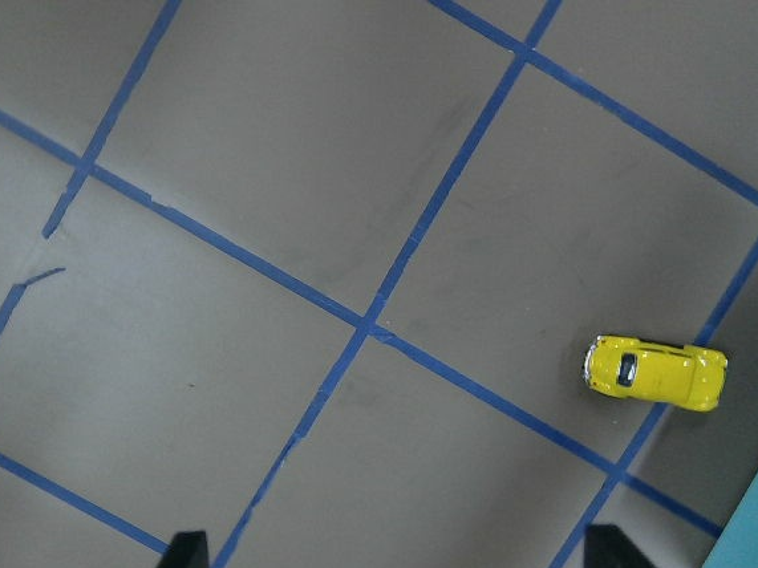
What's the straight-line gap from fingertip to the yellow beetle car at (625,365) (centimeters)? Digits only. 35.9
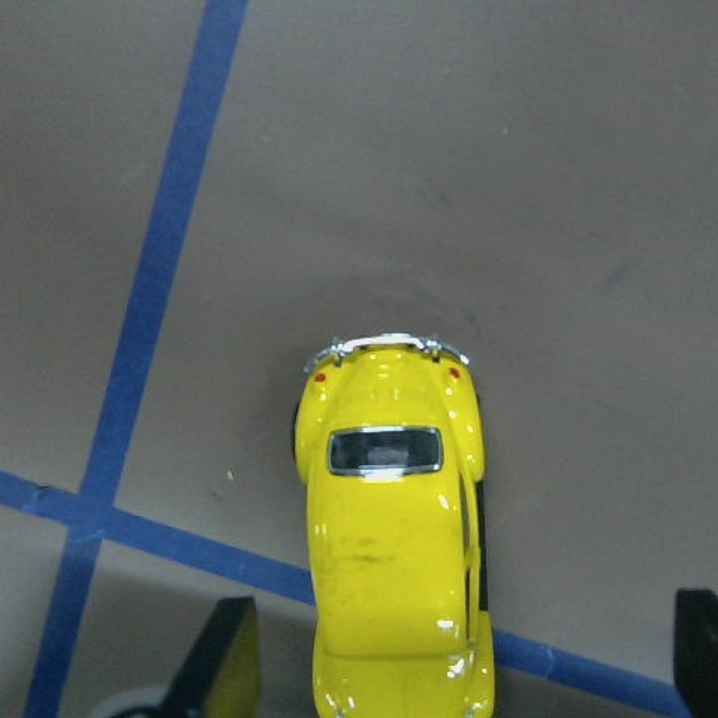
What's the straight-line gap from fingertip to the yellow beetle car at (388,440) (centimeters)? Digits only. 4.4
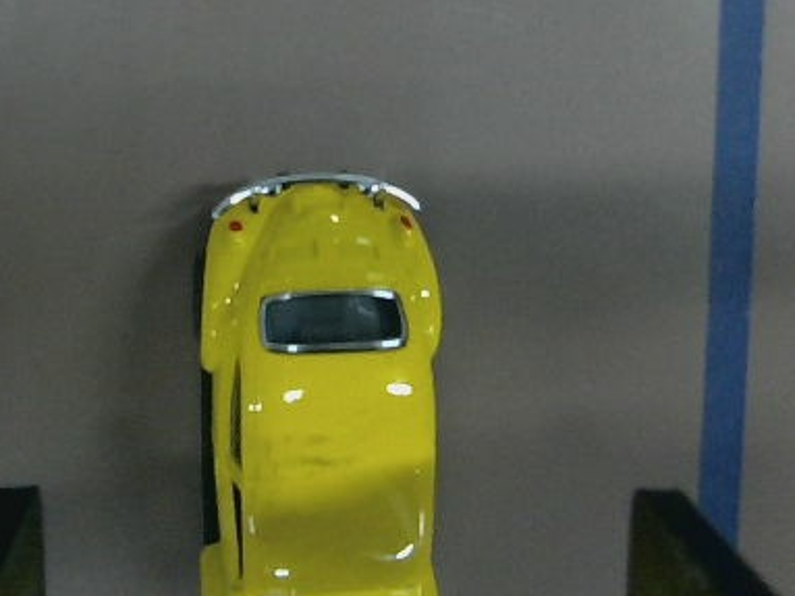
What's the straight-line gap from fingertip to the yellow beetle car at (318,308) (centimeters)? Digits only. 3.4
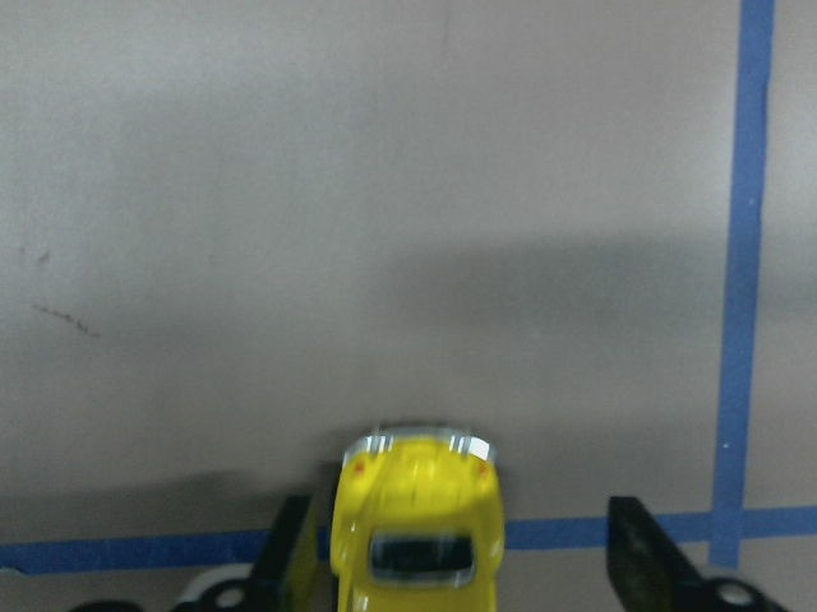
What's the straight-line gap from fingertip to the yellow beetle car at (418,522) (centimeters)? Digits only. 1.2
